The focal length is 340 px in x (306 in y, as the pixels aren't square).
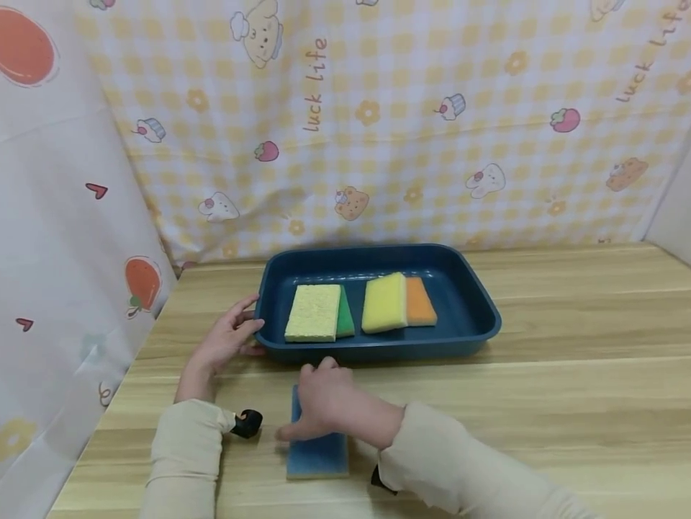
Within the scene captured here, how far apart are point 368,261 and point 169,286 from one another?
15.39 inches

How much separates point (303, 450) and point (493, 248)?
1.861 ft

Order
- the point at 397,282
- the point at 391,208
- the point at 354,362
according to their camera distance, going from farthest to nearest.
the point at 391,208 → the point at 397,282 → the point at 354,362

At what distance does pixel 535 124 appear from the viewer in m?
0.573

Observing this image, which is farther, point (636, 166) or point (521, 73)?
point (636, 166)

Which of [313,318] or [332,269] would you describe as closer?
[313,318]

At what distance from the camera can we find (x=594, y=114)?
569 millimetres

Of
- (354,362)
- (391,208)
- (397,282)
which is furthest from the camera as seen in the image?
(391,208)

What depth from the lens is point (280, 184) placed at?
602 millimetres

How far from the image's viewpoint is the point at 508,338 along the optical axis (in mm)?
524

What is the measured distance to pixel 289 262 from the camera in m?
0.595

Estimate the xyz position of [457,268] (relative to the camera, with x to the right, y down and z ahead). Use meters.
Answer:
(0.193, 0.017, 0.599)

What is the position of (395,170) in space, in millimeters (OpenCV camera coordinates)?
(83, -167, 576)

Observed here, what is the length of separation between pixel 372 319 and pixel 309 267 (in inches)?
7.14

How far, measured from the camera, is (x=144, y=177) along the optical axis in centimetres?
56.3

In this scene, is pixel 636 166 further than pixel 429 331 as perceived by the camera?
Yes

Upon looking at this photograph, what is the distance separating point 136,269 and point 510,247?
0.718 metres

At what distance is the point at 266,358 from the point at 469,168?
0.487m

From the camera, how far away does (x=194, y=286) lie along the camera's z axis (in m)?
0.708

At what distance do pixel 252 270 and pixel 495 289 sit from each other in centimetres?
47.2

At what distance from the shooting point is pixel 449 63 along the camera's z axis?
0.487 metres

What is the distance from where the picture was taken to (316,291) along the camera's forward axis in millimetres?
562

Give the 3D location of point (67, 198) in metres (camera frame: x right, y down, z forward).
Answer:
(-0.355, -0.087, 0.405)
